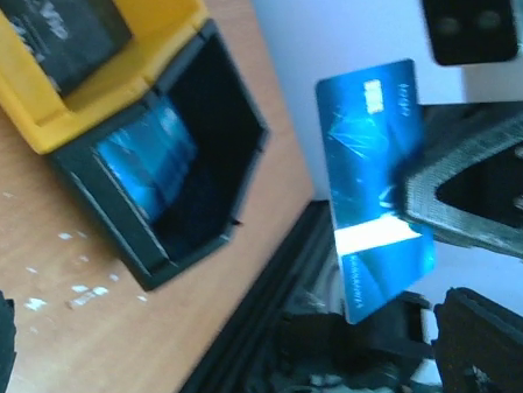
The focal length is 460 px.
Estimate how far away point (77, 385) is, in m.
0.279
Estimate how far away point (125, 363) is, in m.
0.315
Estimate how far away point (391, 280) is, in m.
0.169
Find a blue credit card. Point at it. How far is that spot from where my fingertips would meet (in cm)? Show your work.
Where the fingertips would meet: at (221, 317), depth ≈ 9.5 cm
Blue credit card: at (370, 111), depth ≈ 15.9 cm
Ahead = object depth - fingertip depth = 15.9 - 9.5 = 6.4 cm
Right of the fingertips ≈ 5.3 cm
Down from the fingertips ≈ -4.9 cm
Distance = √(ahead² + right² + down²) = √(6.4² + 5.3² + (-4.9)²) = 9.6 cm
